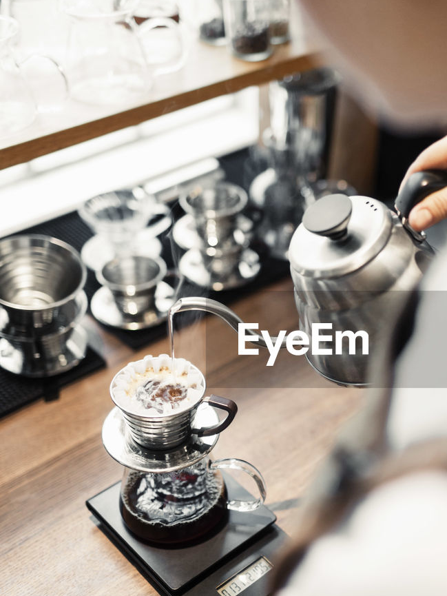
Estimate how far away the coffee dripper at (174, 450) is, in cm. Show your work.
Opposite edges: (143, 358), (206, 537)
Physical size ≈ 23.9 cm
Size in pixels = √((206 − 143)² + (537 − 358)²) = 190 px
Focal length ≈ 740 px
Distance = focal length × physical size ÷ size in pixels = 740 × 23.9 ÷ 190 = 93.1 cm
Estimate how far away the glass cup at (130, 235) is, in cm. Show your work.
Opposite edges: (78, 213), (170, 213)
Physical size ≈ 17.5 cm
Size in pixels = 170 − 78 = 92 px
Distance = focal length × physical size ÷ size in pixels = 740 × 17.5 ÷ 92 = 140.8 cm
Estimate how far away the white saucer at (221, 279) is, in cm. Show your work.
Opposite edges: (178, 269), (260, 269)
Physical size ≈ 16.0 cm
Size in pixels = 260 − 178 = 82 px
Distance = focal length × physical size ÷ size in pixels = 740 × 16.0 ÷ 82 = 144.4 cm
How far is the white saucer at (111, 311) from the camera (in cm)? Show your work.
Opposite edges: (90, 305), (176, 299)
Physical size ≈ 15.5 cm
Size in pixels = √((176 − 90)² + (305 − 299)²) = 86 px
Distance = focal length × physical size ÷ size in pixels = 740 × 15.5 ÷ 86 = 133.4 cm
